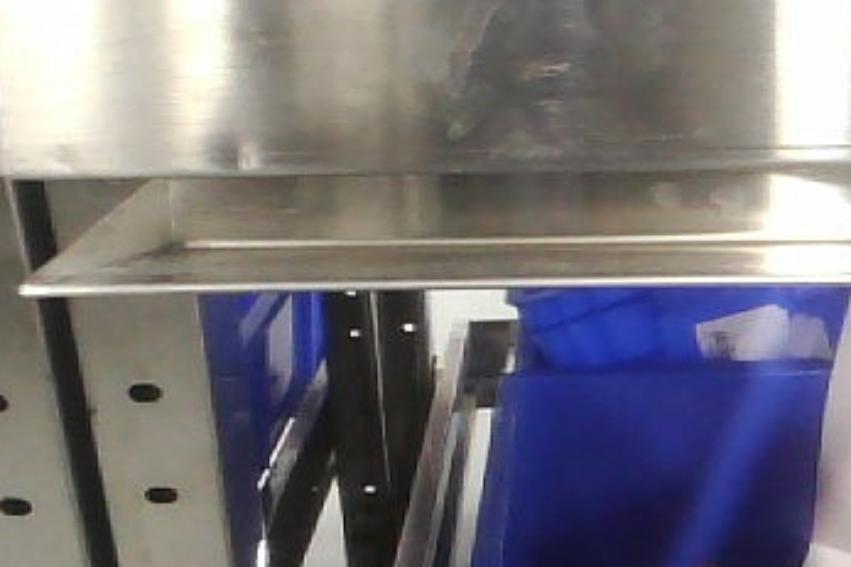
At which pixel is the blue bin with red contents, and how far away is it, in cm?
(572, 479), 92.0 cm
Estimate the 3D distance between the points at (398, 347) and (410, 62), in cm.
101.1
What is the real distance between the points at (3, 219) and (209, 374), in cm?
9.7
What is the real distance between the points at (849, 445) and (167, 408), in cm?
55.7
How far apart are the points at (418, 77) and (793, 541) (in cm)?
74.3
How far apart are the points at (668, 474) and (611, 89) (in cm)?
67.5
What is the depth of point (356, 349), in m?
1.261
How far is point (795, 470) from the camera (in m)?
0.915
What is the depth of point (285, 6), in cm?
28.3
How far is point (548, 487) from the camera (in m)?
0.923
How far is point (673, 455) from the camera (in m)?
0.912
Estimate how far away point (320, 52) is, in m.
0.286
